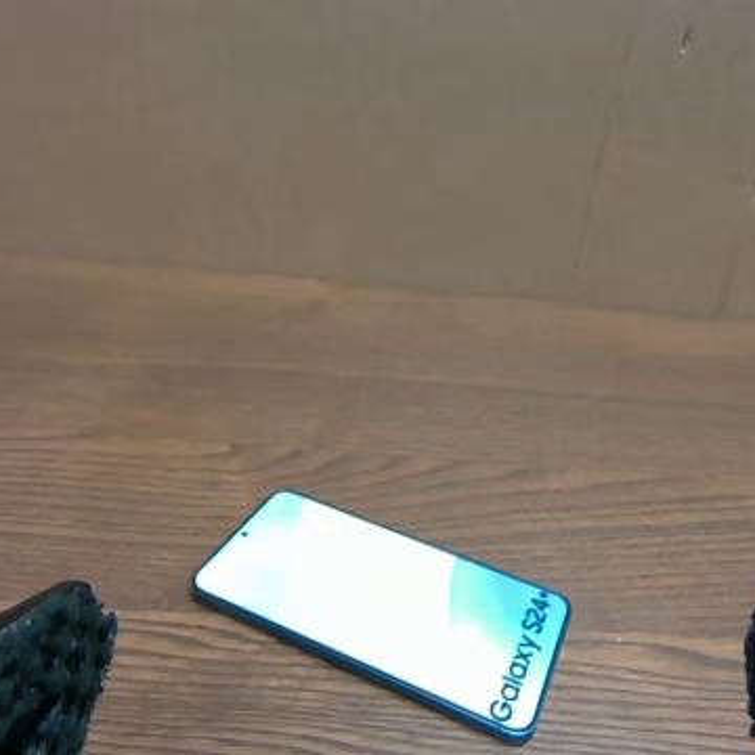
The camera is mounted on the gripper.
How should the TCP move, along its own three axes, to reach the phone at x=418, y=672?
A: 1 cm to the left; 15 cm up; 12 cm forward
B: 1 cm to the left; 15 cm down; 12 cm forward
Answer:
B
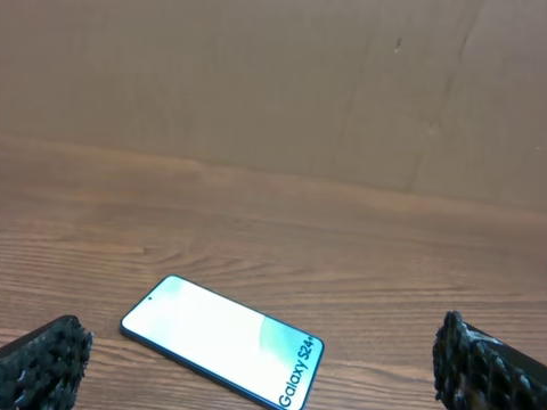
How should the TCP move, along its own three axes, to reach the phone at x=222, y=341?
A: 3 cm to the right; 16 cm up; 15 cm forward
B: 3 cm to the left; 16 cm down; 15 cm forward
C: 3 cm to the right; 16 cm down; 15 cm forward
D: 3 cm to the left; 16 cm up; 15 cm forward
Answer:
B
